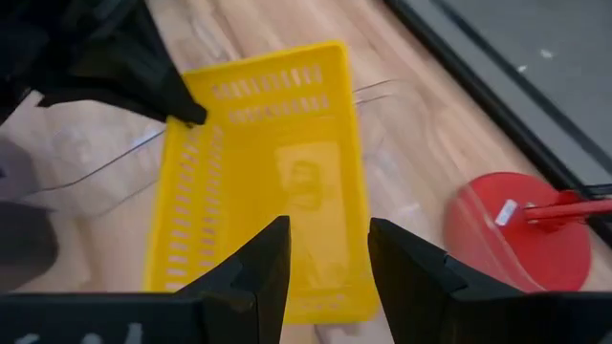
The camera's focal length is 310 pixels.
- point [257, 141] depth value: 9.6 in
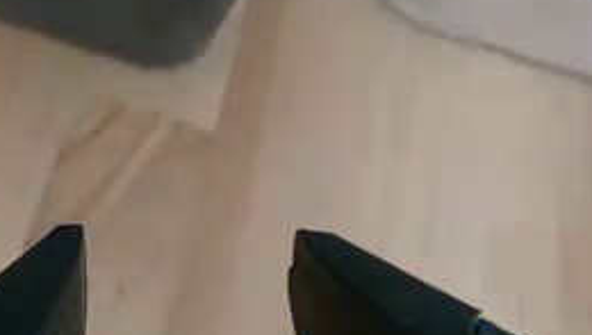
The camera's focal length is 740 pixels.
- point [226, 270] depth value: 8.8 in
